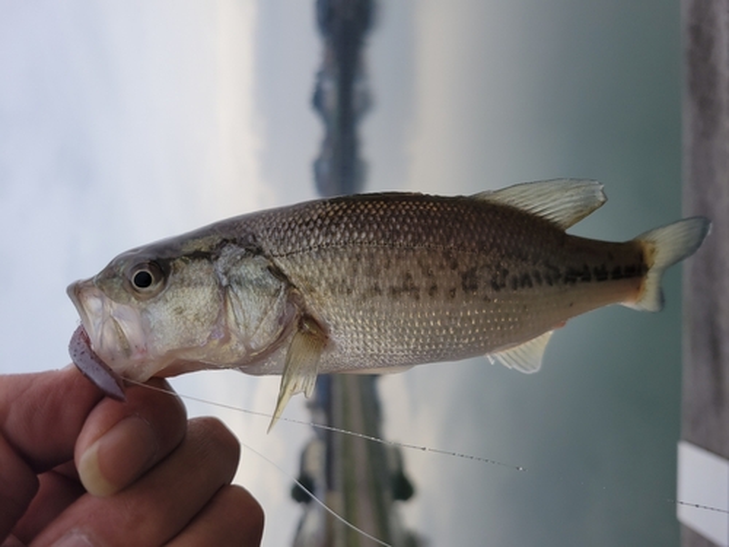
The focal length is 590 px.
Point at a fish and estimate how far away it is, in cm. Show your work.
Location: (369, 285)
Endpoints: (80, 320), (702, 241)
Apparent size = sqrt((702 - 80)^2 + (320 - 241)^2) = 627 px
True size ≈ 21.8 cm
Distance = focal length * true size / apparent size = 590 * 21.8 / 627 = 20.5 cm
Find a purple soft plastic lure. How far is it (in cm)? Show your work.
Location: (95, 366)
Endpoints: (72, 336), (121, 400)
Apparent size = sqrt((121 - 72)^2 + (400 - 336)^2) = 81 px
True size ≈ 2.4 cm
Distance = focal length * true size / apparent size = 590 * 2.4 / 81 = 17.5 cm
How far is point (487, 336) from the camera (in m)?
0.21
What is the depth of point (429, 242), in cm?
20.6
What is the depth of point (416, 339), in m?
0.21
